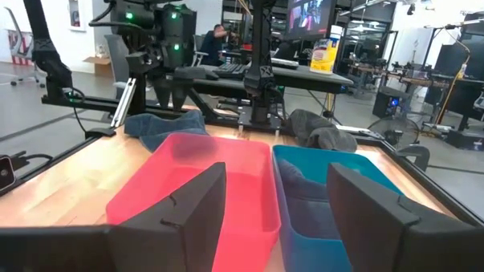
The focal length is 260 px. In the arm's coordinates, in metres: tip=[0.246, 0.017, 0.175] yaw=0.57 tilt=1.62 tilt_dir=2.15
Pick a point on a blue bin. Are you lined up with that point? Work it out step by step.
Blue bin: at (311, 252)
Spot straight below the gripper: below the picture
Error right in the picture ≈ 0.069 m
Error up in the picture ≈ 0.120 m
Picture right, in the arm's axes = (cos(yaw), sin(yaw)) = (cos(0.57), sin(0.57)) = (0.842, 0.540)
Picture up, in the arm's axes = (-sin(yaw), cos(yaw)) = (-0.540, 0.842)
Move = error right * picture right + error up * picture up = 0.069 * (0.842, 0.540) + 0.120 * (-0.540, 0.842) = (-0.007, 0.138) m
Target = tip + move = (0.246, 0.017) + (-0.007, 0.138) = (0.239, 0.155) m
Distance to move = sqrt((-0.007)^2 + 0.138^2) = 0.138 m
Lined up (within 0.02 m)? 0.138 >= 0.02, so no
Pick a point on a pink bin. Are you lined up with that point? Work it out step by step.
Pink bin: at (245, 192)
Spot straight below the gripper: below the picture
Error right in the picture ≈ -0.002 m
Error up in the picture ≈ 0.304 m
Picture right, in the arm's axes = (cos(yaw), sin(yaw)) = (cos(0.57), sin(0.57)) = (0.842, 0.540)
Picture up, in the arm's axes = (-sin(yaw), cos(yaw)) = (-0.540, 0.842)
Move = error right * picture right + error up * picture up = -0.002 * (0.842, 0.540) + 0.304 * (-0.540, 0.842) = (-0.166, 0.255) m
Target = tip + move = (0.246, 0.017) + (-0.166, 0.255) = (0.080, 0.272) m
Distance to move = sqrt((-0.166)^2 + 0.255^2) = 0.304 m
Lined up (within 0.02 m)? 0.304 >= 0.02, so no
